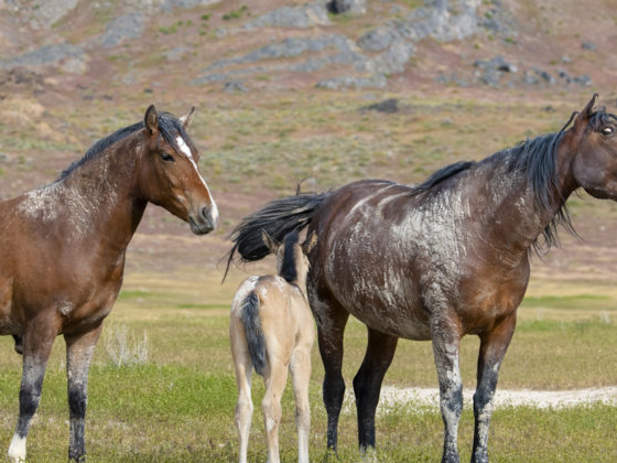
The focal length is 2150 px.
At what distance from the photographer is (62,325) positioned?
60.3 feet

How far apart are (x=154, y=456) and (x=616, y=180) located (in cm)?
512

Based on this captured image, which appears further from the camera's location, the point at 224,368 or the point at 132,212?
the point at 224,368

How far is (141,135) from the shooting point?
18735 mm

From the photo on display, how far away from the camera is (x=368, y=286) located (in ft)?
63.4

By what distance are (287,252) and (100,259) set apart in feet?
7.97

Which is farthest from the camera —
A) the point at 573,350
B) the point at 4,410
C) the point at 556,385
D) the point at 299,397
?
the point at 573,350

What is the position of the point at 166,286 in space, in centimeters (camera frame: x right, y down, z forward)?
(-496, 191, 7531)

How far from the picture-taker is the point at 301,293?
734 inches

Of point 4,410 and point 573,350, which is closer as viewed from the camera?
point 4,410

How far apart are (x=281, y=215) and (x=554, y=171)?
545 centimetres

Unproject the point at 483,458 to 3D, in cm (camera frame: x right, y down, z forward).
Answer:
(147, 191, 1826)

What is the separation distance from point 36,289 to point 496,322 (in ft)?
12.9

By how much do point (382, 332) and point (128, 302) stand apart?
1755 inches

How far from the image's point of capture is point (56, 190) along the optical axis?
19160 mm

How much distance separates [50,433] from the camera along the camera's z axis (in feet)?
73.8

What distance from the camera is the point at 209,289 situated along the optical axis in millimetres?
75544

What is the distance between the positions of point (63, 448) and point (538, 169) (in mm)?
5600

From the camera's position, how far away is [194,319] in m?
53.0

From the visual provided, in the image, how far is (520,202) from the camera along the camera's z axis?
1818 centimetres

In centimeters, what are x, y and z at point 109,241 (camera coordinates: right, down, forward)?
(-172, 9, 1862)

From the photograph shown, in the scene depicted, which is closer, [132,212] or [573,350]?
[132,212]

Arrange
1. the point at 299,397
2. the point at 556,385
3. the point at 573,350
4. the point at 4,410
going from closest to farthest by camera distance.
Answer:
1. the point at 299,397
2. the point at 4,410
3. the point at 556,385
4. the point at 573,350
